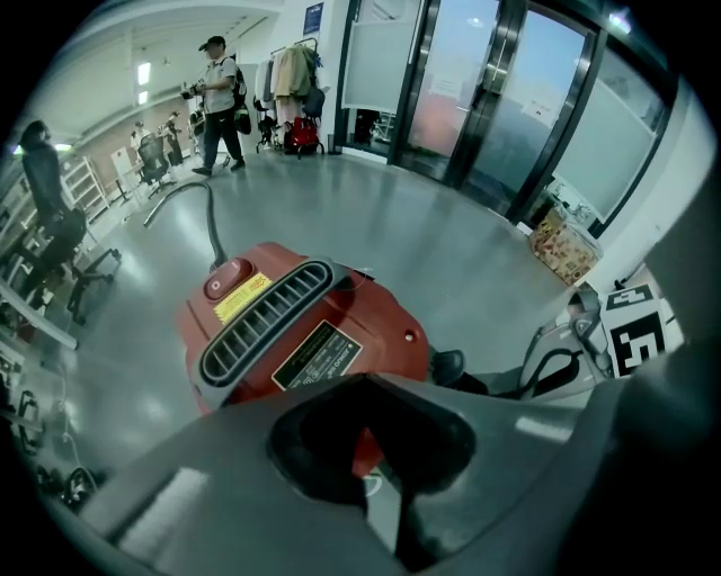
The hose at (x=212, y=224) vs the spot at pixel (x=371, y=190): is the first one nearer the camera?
yes
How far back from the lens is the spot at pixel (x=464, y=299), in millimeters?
732
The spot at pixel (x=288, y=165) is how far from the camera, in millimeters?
1518
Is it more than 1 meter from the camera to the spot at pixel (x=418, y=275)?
no
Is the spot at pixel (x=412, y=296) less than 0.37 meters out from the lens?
no
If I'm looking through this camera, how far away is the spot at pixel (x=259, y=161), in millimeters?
1628
